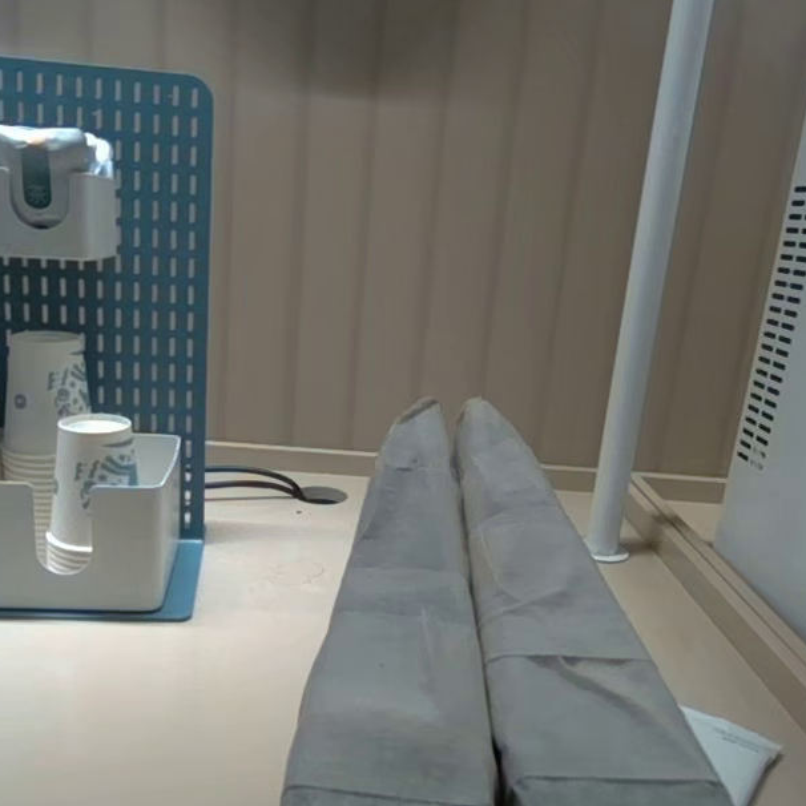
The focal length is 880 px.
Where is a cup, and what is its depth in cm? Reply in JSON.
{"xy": [93, 435], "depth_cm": 61.7}
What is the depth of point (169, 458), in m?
0.717
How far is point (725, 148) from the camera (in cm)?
93.6
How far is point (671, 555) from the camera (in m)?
0.846
